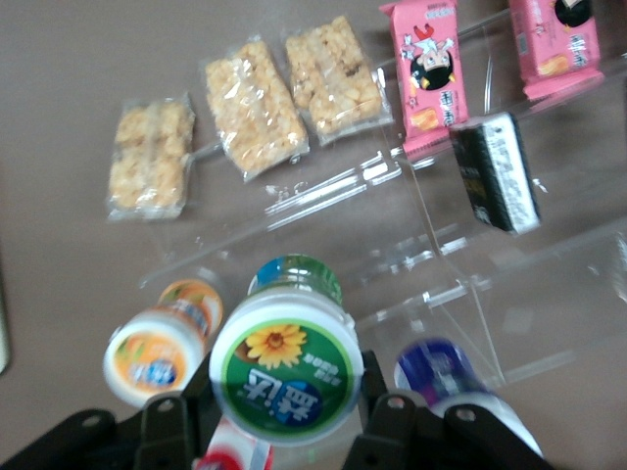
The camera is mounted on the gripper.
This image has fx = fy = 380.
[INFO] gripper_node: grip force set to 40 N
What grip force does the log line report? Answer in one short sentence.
The log reports a grip force of 40 N.

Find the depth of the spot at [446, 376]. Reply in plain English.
Looks like 20.6cm.

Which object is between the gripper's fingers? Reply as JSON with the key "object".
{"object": "white-lidded bottle with a green label"}

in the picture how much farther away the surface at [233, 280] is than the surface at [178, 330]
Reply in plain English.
The surface at [233, 280] is farther by 16.8cm.

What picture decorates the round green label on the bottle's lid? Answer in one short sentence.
It shows a yellow-orange flower.

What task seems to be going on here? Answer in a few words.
Picking and sorting packaged snacks

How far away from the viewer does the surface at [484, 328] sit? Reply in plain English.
That's 40.7cm.

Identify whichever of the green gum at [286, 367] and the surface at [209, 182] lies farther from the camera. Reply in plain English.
That would be the surface at [209, 182].

